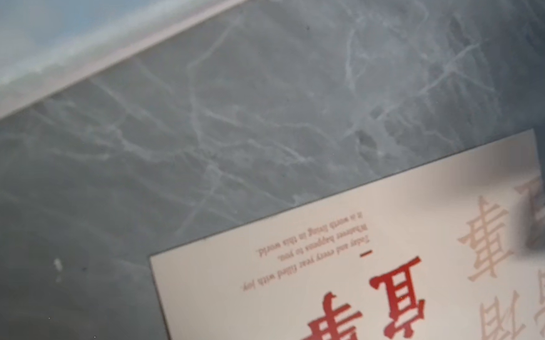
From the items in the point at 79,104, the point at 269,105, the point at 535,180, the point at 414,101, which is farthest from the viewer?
the point at 535,180

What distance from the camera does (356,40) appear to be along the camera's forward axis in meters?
0.121

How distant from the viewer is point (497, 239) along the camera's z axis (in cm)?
14.5

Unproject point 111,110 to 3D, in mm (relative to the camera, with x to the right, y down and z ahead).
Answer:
(-33, -11, 88)

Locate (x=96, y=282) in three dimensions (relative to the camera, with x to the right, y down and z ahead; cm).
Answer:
(-3.6, 2.2, 8.2)

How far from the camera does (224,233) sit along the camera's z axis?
3.82 inches

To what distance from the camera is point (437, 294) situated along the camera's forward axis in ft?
0.425

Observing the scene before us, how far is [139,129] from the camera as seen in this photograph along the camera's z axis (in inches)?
3.54

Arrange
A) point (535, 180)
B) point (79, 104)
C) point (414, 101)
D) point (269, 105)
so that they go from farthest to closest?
point (535, 180), point (414, 101), point (269, 105), point (79, 104)

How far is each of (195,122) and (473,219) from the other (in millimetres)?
97

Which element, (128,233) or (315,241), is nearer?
(128,233)

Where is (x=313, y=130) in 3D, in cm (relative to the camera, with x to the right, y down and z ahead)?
(1.0, -0.9, 11.2)

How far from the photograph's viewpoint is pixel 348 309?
112 millimetres

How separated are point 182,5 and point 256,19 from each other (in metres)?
0.019

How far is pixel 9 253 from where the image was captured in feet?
0.248

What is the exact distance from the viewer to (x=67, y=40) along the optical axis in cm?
8.3

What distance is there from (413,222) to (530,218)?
0.058 metres

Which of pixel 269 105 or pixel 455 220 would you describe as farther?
pixel 455 220

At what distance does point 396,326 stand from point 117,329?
0.260 ft

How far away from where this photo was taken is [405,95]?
12.8 centimetres

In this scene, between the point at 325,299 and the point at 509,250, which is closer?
the point at 325,299

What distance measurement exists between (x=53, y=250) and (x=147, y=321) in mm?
23
